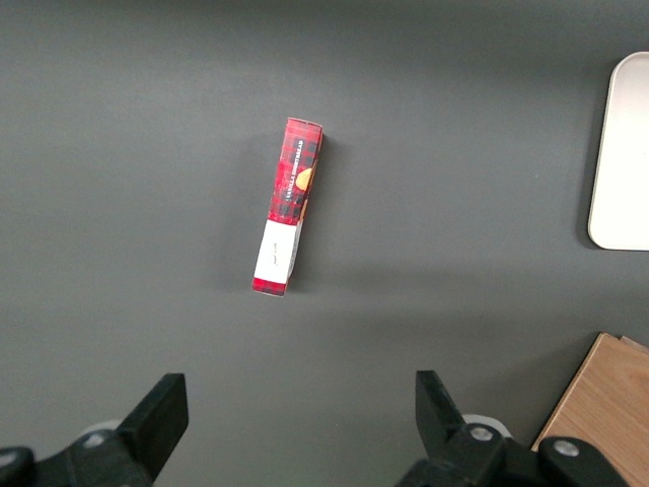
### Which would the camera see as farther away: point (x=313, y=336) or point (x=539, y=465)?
Looks like point (x=313, y=336).

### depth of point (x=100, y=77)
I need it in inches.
It's roughly 19.9 inches from the lens.

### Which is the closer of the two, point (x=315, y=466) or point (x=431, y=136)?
Looks like point (x=431, y=136).

